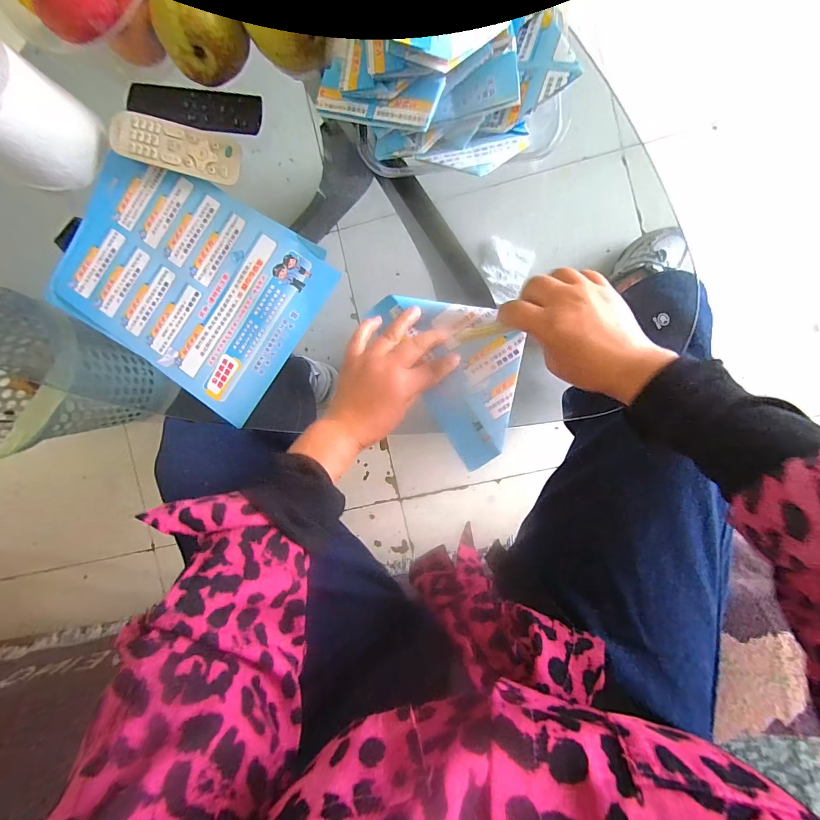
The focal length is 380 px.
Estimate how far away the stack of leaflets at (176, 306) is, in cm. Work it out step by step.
Opposite edges: (88, 197), (302, 338)
Actual size across the line of sight ~ 28.8 cm
Size in the image = sqrt((302 - 88)**2 + (338 - 197)**2) = 256 px
Distance = focal length * actual size / size in the image = 380 * 28.8 / 256 = 42.8 cm
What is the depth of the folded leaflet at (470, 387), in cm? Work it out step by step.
Opposite edges: (389, 295), (493, 459)
Actual size across the line of sight ~ 20.6 cm
Size in the image = sqrt((493 - 389)**2 + (459 - 295)**2) = 194 px
Distance = focal length * actual size / size in the image = 380 * 20.6 / 194 = 40.4 cm
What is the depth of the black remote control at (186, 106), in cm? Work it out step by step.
Opposite edges: (126, 101), (263, 116)
Actual size across the line of sight ~ 14.6 cm
Size in the image = sqrt((263 - 126)**2 + (116 - 101)**2) = 138 px
Distance = focal length * actual size / size in the image = 380 * 14.6 / 138 = 40.2 cm
